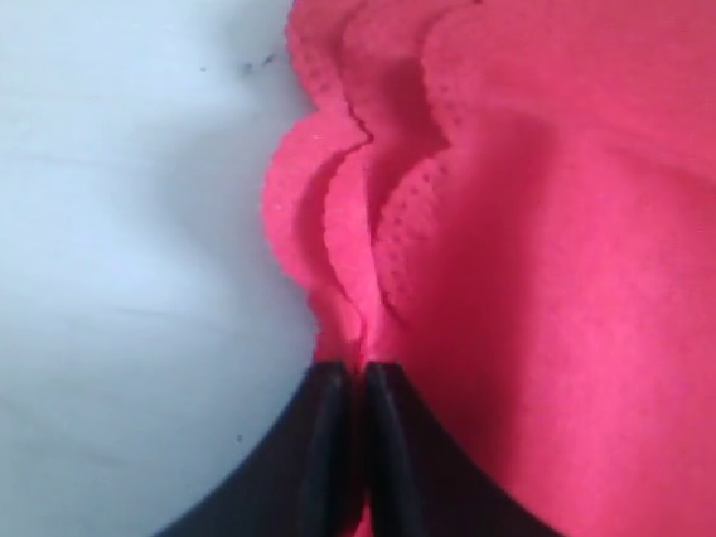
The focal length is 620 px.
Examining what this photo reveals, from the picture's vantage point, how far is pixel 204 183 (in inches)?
5.08

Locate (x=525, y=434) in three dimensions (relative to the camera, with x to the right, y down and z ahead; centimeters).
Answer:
(2.9, 2.9, 11.0)

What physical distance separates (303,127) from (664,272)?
0.073 metres

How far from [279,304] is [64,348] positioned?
4.3 centimetres

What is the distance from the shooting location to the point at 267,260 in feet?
0.427

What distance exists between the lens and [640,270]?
0.383 ft

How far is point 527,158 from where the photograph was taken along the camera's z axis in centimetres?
11.5

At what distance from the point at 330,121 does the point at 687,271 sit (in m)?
0.072

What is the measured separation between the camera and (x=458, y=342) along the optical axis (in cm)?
11.4

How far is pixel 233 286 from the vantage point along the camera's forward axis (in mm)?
129

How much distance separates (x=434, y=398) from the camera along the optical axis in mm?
115

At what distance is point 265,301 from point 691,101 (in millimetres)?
93

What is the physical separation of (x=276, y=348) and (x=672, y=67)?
9.6 centimetres

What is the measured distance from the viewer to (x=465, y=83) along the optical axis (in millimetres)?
116

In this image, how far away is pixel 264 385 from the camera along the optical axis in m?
0.129

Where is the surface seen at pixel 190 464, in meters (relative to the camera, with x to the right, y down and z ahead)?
(-0.034, 0.039, 0.127)

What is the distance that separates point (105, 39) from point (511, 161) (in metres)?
0.086

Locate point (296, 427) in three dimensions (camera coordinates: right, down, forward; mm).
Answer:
(-9, 23, 91)
